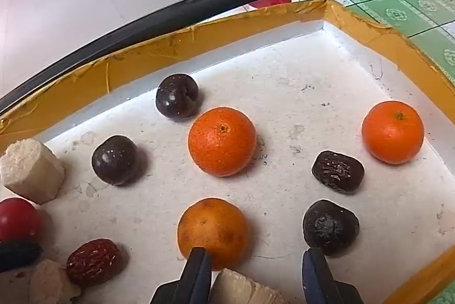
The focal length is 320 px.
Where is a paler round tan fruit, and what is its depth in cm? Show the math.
Location: (213, 224)
Endpoints: (181, 218), (247, 248)
Size in the image = sqrt((247 - 181)^2 + (248 - 218)^2) = 72 px
Actual size ≈ 3.2 cm
Depth = focal length * actual size / size in the image = 320 * 3.2 / 72 = 14.2 cm
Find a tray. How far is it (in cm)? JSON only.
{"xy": [306, 69], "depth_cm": 20.7}
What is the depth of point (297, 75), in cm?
20.4
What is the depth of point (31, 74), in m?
1.347
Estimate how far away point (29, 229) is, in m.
0.142
